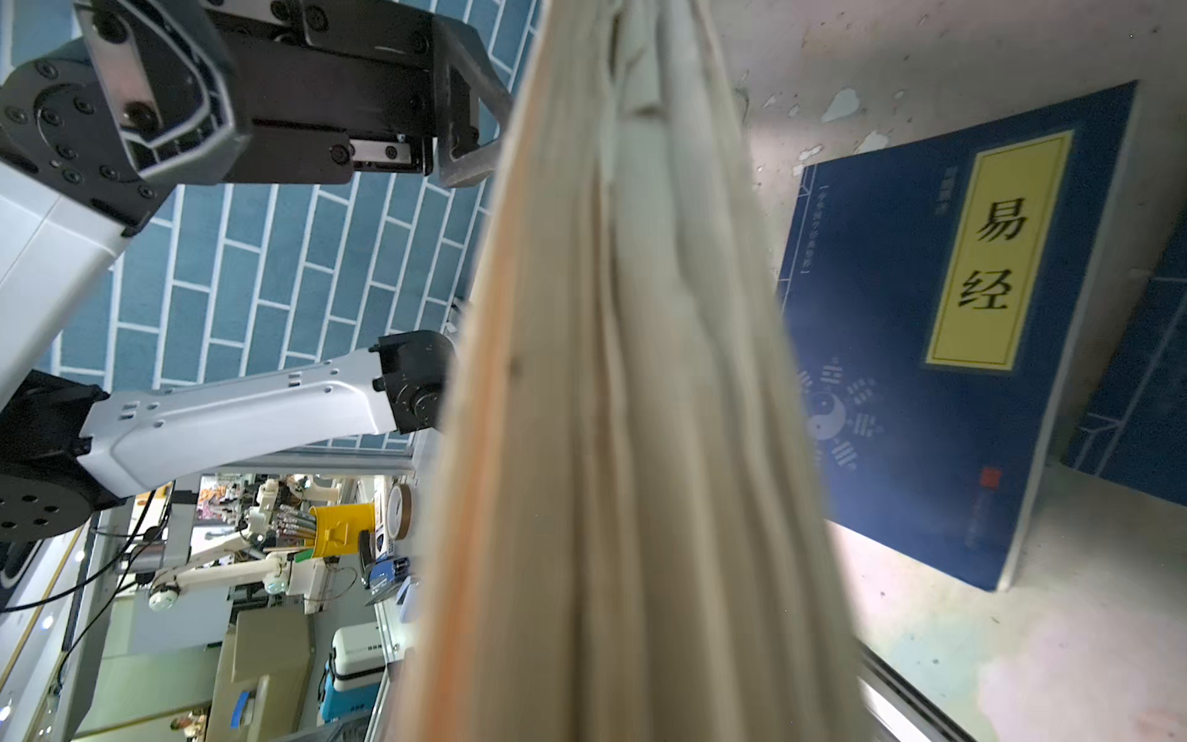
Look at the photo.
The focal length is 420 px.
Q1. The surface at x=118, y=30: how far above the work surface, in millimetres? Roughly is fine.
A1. 280 millimetres

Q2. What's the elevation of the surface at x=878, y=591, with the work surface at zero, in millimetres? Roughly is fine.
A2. 0 millimetres

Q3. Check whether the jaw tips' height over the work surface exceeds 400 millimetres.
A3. no

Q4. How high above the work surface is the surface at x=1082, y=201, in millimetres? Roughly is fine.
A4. 17 millimetres

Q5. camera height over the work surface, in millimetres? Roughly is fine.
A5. 246 millimetres

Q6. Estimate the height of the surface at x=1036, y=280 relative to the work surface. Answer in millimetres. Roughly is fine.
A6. 17 millimetres

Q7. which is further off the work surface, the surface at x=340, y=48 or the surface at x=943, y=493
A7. the surface at x=340, y=48

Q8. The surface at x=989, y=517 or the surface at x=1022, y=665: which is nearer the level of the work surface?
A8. the surface at x=1022, y=665

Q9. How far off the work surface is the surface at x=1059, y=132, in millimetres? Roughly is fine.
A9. 15 millimetres

